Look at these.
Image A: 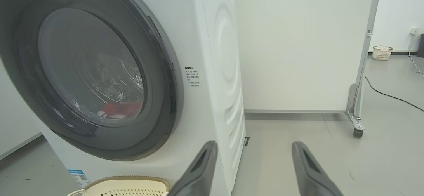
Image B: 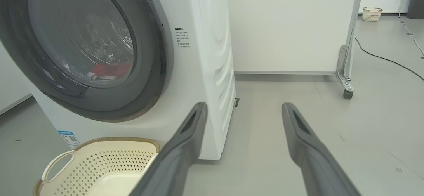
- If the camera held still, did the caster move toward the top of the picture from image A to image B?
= yes
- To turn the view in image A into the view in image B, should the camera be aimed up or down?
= down
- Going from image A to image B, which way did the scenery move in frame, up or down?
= up
